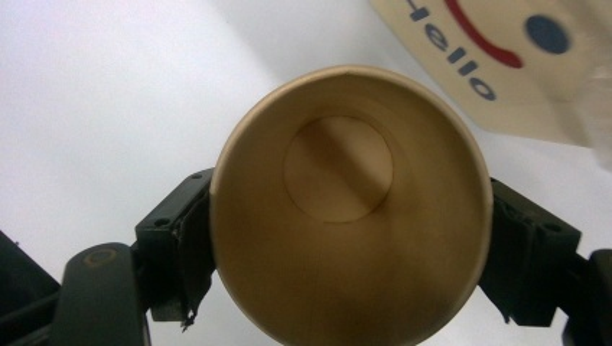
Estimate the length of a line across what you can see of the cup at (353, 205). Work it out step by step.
True span: about 6.7 cm
Edges: (211, 205), (491, 205)
Span in the image = 491 - 211 = 280 px
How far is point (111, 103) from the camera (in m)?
0.205
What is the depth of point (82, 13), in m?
0.197
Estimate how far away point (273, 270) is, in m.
0.097
